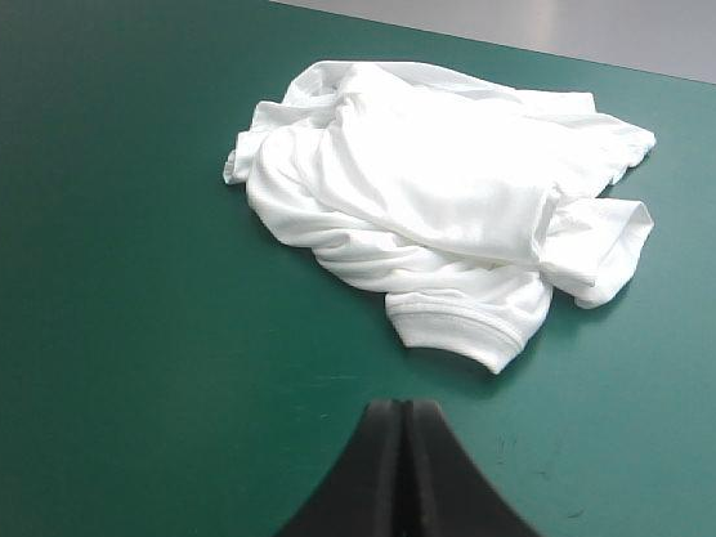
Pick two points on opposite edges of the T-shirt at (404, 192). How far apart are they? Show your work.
True size: about 31.3 cm
Opposite edges: (236, 142), (638, 262)
Size in the image = sqrt((638 - 236)^2 + (262 - 142)^2) = 420 px
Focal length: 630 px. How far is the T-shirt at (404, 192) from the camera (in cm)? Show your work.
Depth = focal length * true size / size in the image = 630 * 31.3 / 420 = 47.0 cm
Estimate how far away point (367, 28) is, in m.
0.769
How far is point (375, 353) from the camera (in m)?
0.363
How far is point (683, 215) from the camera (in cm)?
47.6
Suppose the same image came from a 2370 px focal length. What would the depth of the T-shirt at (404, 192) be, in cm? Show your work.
Depth = focal length * true size / size in the image = 2370 * 31.3 / 420 = 176.6 cm
